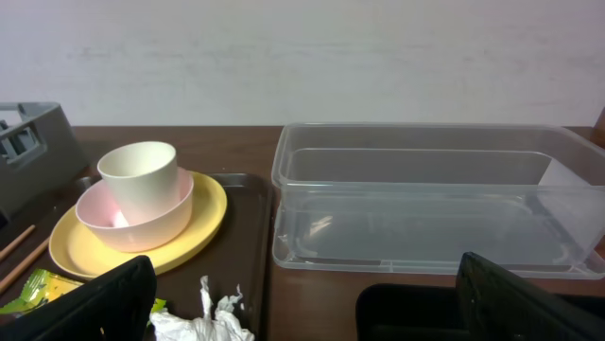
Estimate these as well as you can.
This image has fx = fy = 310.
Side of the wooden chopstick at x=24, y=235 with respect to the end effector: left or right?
Left, judging by the image.
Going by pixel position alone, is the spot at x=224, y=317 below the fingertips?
Yes.
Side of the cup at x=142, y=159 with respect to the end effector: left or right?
Left, judging by the image.
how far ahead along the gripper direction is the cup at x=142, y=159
It's 23.3 cm.
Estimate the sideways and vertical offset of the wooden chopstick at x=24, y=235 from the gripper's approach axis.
Shift 31.4 cm to the left and 14.0 cm down.
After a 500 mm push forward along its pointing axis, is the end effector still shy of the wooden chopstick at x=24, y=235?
no
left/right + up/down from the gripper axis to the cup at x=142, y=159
To line the gripper up with the cup at x=142, y=159 in its own frame, it should move 17.3 cm to the left and 5.7 cm down.
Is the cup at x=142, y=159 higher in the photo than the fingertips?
Yes.
